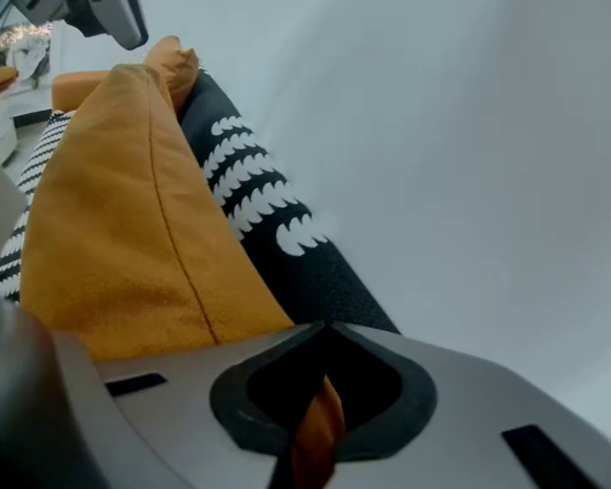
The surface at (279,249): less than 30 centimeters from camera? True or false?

True.

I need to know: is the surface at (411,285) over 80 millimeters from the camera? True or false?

True.

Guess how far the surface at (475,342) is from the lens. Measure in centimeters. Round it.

The camera is 13 centimeters from the surface at (475,342).

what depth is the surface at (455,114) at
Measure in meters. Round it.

Somewhere near 0.10 meters.

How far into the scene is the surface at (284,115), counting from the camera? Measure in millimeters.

That's 244 millimeters.

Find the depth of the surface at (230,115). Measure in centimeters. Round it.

31 centimeters.

